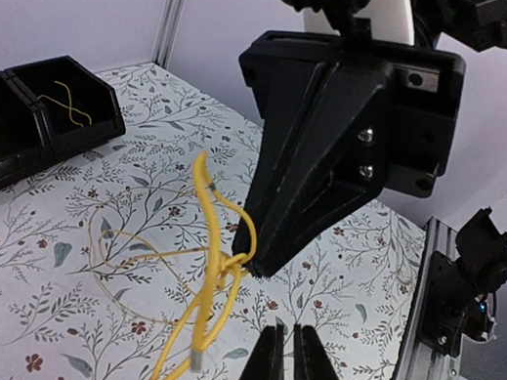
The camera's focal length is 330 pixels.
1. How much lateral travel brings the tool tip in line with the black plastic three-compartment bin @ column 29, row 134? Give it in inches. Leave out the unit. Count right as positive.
-12.8
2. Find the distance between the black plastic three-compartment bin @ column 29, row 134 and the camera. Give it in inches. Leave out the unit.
13.0
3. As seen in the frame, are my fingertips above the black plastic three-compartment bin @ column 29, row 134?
no
